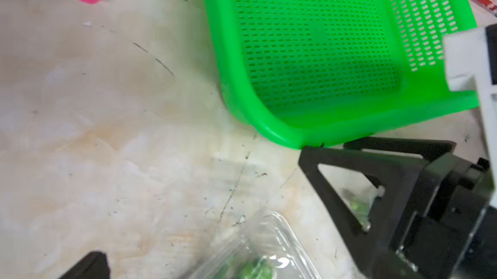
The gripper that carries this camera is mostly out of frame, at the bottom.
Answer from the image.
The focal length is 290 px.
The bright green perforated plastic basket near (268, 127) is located 119 millimetres from the end effector's fingertips.
